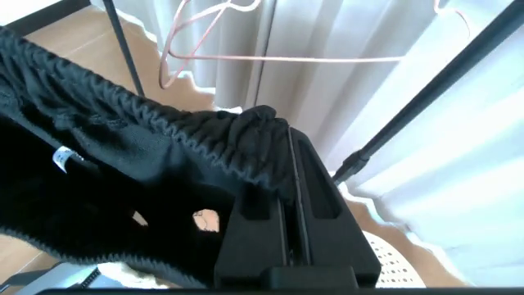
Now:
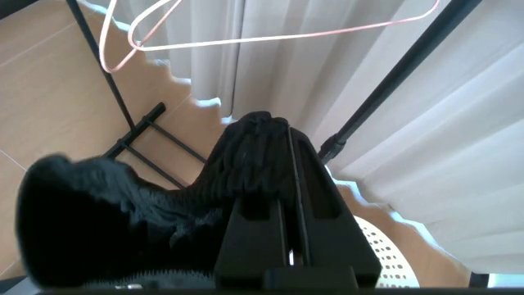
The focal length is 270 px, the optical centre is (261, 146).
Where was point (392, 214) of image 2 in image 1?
[409, 235]
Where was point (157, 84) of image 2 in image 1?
[181, 93]
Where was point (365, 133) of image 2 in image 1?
[385, 151]
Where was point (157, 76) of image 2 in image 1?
[182, 85]
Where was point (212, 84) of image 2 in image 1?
[235, 94]
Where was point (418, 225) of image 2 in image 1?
[436, 249]
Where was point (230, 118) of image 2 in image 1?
hidden
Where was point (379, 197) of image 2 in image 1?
[396, 216]
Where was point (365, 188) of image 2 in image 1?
[382, 206]
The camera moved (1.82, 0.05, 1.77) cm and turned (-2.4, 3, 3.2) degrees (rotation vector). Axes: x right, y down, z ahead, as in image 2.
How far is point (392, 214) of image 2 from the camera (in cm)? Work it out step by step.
Same point in image 1: (409, 235)
Lens distortion: small
Without the rotation = (409, 235) rotated by (2.4, -3, -3.2) degrees = (394, 213)
Shift in x = 394 - 392 = 2 px, too small to triangulate
Depth ~ 135.0 cm
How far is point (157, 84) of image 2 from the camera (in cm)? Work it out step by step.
Same point in image 1: (181, 93)
Lens distortion: small
Without the rotation = (181, 93) rotated by (2.4, -3, -3.2) degrees = (161, 85)
Shift in x = 161 - 157 = 4 px, too small to triangulate
Depth ~ 144.9 cm
